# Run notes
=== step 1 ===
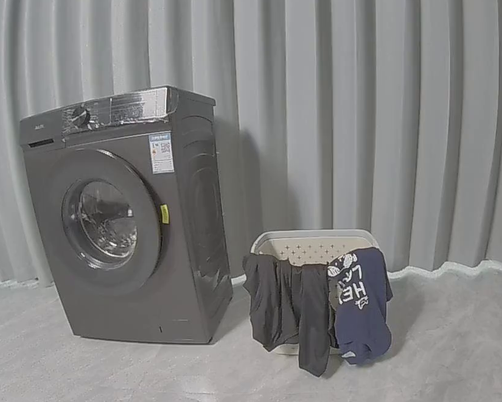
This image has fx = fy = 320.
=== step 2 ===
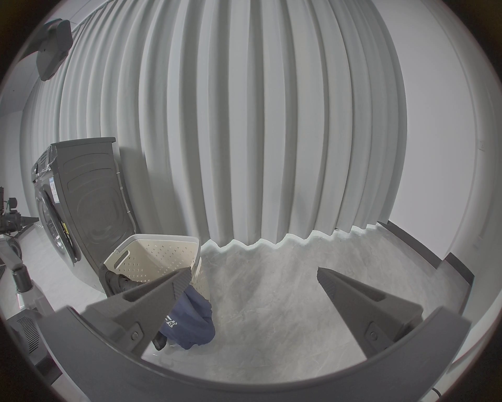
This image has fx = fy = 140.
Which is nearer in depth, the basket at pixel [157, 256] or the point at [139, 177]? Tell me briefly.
Should be the basket at pixel [157, 256].
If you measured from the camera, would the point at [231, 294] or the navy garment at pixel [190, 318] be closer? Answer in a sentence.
It looks like the navy garment at pixel [190, 318] is nearer.
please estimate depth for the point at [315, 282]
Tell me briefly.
Roughly 65.1 centimetres.
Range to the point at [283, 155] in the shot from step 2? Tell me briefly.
Depth: 74.4 centimetres.
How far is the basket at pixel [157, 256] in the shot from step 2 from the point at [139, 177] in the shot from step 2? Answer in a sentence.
It comes to 56.9 centimetres.
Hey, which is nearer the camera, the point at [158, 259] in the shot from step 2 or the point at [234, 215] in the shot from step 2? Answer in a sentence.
It's the point at [158, 259] in the shot from step 2.
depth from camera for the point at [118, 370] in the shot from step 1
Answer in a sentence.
That's 96.0 centimetres.
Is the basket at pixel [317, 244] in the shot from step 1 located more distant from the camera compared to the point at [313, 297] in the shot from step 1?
Yes
